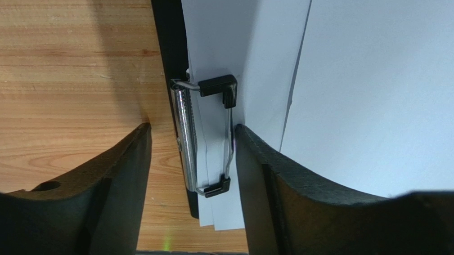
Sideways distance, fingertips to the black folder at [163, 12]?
left by 11 mm

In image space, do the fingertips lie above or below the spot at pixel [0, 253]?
above

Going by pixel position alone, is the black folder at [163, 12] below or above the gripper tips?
above

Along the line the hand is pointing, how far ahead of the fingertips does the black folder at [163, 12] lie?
9 mm

